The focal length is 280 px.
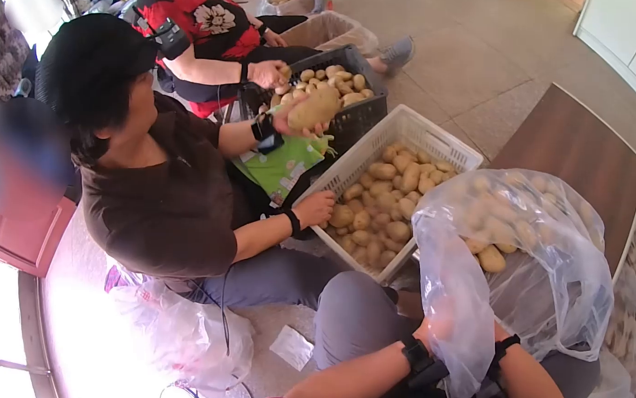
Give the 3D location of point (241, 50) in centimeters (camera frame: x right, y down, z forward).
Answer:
(-31.3, -56.2, 95.4)

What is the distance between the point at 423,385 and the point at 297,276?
0.32 meters

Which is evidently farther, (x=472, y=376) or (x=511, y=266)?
(x=511, y=266)

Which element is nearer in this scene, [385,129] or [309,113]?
[309,113]

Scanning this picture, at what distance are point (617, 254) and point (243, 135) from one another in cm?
114.4

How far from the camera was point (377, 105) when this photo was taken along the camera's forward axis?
34.99 inches

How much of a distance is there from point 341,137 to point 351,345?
2.334 ft

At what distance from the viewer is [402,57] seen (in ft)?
3.65

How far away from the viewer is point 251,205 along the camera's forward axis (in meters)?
0.80

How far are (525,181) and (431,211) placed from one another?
1.018ft

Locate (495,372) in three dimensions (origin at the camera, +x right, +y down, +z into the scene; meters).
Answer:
(0.339, 0.352, 0.402)

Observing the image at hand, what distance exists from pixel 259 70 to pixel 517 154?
2.883ft

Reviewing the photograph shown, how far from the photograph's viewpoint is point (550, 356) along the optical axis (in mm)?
385

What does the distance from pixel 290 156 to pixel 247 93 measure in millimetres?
468

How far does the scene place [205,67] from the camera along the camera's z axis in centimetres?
82.2

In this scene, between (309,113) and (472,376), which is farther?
(309,113)

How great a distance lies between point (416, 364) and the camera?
1.272ft

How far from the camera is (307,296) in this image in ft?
1.80

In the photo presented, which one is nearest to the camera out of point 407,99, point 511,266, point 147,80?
point 147,80

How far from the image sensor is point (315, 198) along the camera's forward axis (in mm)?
738

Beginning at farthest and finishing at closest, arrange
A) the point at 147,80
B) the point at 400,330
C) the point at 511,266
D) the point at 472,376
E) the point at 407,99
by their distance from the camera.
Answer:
the point at 407,99
the point at 511,266
the point at 400,330
the point at 147,80
the point at 472,376

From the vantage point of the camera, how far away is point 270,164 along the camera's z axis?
0.76 meters

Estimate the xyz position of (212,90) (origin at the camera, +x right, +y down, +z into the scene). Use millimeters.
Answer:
(-408, -399, 956)
